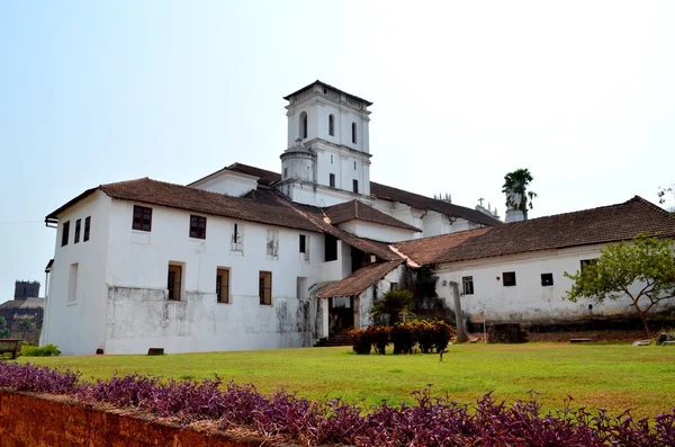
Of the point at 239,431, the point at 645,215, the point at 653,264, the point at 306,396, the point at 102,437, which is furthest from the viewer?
the point at 645,215

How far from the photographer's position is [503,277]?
2600cm

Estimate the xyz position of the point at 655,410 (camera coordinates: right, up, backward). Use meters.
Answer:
(2.67, -1.57, -4.57)

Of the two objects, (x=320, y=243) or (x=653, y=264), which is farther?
(x=320, y=243)

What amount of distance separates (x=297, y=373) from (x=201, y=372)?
1.83m

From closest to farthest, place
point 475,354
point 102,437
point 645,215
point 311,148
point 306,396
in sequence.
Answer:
point 102,437
point 306,396
point 475,354
point 645,215
point 311,148

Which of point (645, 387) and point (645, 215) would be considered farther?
point (645, 215)

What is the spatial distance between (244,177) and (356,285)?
13.8 meters

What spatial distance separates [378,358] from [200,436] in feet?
31.4

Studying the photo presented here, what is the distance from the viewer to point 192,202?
26.2 m

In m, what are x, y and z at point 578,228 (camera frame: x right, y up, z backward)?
(11.15, -0.21, -25.12)

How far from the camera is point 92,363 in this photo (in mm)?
12984

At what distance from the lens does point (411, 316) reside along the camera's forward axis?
24891 millimetres

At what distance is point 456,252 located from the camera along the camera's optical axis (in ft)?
93.2

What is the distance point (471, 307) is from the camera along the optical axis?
2691cm

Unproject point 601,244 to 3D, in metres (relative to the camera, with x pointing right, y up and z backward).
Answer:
(11.24, -0.91, -23.16)

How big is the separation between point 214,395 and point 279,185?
118 ft

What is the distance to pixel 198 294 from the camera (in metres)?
25.2

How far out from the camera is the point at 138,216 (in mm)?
23938

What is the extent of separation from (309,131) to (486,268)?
20.0m

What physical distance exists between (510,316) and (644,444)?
79.8 feet

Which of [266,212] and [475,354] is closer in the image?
[475,354]

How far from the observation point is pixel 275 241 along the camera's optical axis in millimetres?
28750
